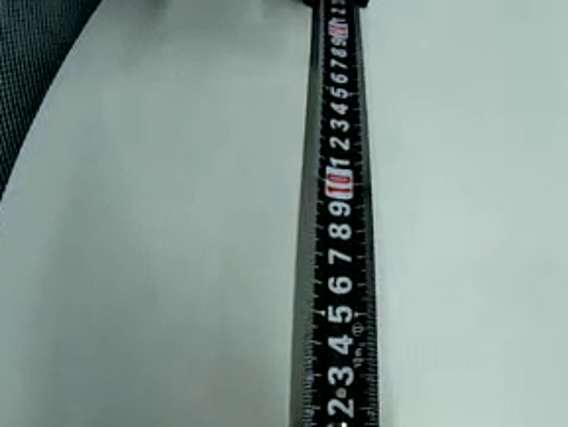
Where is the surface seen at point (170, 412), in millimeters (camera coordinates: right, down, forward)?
(-43, 69, 133)

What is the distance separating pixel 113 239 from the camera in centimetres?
16.7

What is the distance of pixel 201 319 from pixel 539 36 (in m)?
0.251

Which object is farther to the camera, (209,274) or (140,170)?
(140,170)

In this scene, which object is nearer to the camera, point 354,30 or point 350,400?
point 350,400

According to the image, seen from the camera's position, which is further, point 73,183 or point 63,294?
point 73,183

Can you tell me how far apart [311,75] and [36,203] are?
150 millimetres

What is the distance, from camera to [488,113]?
0.597ft

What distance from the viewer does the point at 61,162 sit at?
191 mm

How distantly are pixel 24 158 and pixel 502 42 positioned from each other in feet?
0.915

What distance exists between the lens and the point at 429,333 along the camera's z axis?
0.138m

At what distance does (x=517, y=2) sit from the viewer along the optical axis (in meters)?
0.227

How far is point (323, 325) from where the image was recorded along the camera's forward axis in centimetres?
12.7

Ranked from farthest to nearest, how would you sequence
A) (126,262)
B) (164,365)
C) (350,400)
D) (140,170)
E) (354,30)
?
1. (354,30)
2. (140,170)
3. (126,262)
4. (164,365)
5. (350,400)

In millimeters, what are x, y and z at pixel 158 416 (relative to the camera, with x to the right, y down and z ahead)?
(-47, 71, 132)

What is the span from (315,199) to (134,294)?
0.080 meters

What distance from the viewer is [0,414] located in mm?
133

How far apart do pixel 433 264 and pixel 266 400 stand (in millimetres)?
79

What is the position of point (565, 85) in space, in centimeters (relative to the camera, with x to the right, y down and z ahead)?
(15.7, -7.7, 18.9)

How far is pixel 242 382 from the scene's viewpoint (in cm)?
13.6

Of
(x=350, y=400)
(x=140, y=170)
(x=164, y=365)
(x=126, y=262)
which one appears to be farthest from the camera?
(x=140, y=170)

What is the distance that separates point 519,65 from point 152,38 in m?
0.217

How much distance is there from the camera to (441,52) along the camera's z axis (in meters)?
0.204
